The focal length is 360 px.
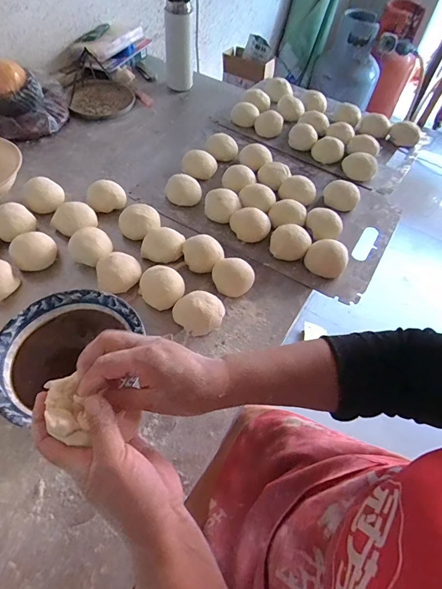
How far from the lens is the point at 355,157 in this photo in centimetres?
73.6

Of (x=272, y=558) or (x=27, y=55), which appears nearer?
(x=272, y=558)

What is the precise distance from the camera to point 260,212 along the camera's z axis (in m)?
0.603

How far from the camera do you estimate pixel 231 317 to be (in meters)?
0.517

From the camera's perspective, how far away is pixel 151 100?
0.865 m

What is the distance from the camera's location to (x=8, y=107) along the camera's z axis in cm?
69.6

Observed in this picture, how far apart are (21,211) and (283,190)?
457mm

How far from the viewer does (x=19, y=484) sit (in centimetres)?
38.1

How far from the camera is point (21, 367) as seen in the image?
16.82 inches

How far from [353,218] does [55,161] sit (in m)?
0.585

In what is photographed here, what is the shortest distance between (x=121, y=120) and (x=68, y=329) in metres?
0.567

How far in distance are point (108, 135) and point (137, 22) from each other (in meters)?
0.479

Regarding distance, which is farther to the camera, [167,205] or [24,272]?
[167,205]

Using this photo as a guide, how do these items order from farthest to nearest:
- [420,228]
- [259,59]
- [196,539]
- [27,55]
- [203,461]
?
1. [420,228]
2. [259,59]
3. [27,55]
4. [203,461]
5. [196,539]

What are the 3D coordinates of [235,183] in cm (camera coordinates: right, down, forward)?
(2.8, -20.8, 66.4)

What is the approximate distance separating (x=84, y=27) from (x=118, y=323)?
83.6cm

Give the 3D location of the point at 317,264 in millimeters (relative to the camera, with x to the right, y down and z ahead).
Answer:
(155, -48, 572)

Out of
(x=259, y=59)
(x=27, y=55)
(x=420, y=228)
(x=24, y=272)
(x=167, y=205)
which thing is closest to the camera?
(x=24, y=272)

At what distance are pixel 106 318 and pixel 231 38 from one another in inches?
54.75

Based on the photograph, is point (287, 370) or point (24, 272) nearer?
point (287, 370)

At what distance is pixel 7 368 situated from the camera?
0.414 m

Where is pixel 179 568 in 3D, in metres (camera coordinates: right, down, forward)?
(-0.029, 0.190, 0.247)

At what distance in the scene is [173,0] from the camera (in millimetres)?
756
